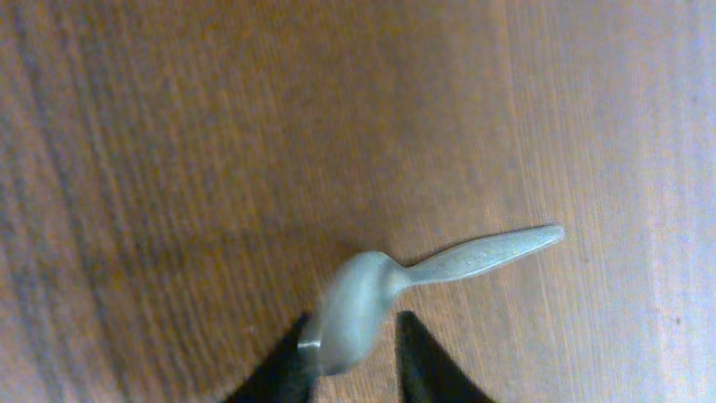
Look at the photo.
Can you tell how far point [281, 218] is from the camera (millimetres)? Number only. 95
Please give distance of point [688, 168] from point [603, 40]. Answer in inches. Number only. 5.1
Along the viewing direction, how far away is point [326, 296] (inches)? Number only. 4.0
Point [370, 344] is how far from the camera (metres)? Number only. 0.110
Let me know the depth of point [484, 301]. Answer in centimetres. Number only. 13.8
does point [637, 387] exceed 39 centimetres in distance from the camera No.
